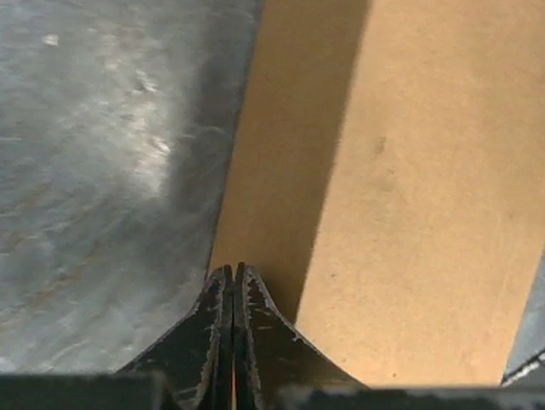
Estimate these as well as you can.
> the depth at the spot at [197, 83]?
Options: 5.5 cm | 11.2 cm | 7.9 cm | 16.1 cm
16.1 cm
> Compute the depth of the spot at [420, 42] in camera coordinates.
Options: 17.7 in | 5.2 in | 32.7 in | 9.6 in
5.2 in
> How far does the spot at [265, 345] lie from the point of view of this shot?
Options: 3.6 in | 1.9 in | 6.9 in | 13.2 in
3.6 in
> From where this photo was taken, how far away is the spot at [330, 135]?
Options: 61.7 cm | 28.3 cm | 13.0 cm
13.0 cm
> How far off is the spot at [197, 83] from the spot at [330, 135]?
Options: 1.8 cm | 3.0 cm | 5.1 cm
5.1 cm
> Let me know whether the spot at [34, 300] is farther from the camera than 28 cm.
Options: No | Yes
No
